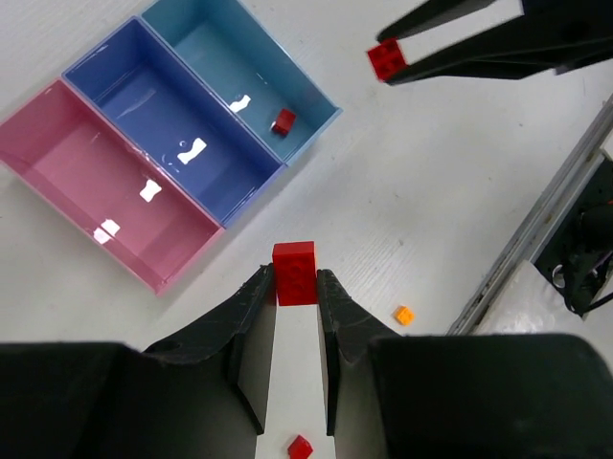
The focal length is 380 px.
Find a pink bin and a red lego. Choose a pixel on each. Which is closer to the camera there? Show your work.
Pink bin: at (62, 148), depth ≈ 33.1 cm
Red lego: at (292, 257), depth ≈ 14.1 cm
Depths: 14.1 < 33.1
Closer: red lego
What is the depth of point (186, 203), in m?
0.353
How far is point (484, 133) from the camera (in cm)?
46.9
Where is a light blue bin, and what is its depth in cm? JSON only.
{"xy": [217, 38], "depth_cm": 37.1}
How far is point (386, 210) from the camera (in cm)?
42.8
